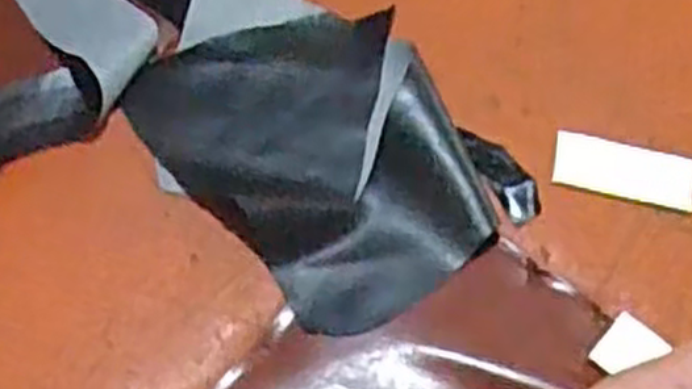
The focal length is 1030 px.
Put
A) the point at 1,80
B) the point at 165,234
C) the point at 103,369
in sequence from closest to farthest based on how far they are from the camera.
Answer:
the point at 103,369 → the point at 165,234 → the point at 1,80

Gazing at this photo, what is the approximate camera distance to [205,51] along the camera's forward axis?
91.7 cm

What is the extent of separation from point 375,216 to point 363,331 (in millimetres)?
103

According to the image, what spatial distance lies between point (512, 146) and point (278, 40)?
23.6cm

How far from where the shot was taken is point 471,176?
2.728 ft

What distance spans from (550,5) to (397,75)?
18.5 cm

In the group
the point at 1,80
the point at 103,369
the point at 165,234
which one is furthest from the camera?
the point at 1,80

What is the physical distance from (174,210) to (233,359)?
0.145 metres

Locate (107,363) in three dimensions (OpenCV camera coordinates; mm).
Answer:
(-172, 122, 730)

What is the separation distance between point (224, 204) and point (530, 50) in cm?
31.3

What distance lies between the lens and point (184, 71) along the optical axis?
0.901 m

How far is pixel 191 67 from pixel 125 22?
0.266 feet

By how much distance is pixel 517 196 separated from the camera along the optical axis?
2.729 feet

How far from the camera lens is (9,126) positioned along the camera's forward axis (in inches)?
34.03

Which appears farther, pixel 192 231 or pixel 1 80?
pixel 1 80

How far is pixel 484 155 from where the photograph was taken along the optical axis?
847mm

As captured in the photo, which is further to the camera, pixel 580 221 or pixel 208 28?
pixel 208 28

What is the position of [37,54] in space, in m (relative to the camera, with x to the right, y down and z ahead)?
(-0.280, -0.127, 0.932)

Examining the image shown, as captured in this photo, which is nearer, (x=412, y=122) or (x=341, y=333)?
(x=341, y=333)

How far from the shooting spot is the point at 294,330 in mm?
755

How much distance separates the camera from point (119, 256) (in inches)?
31.00

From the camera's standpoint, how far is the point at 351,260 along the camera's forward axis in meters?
0.792

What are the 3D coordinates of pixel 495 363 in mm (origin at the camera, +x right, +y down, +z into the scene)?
(109, 123, 745)
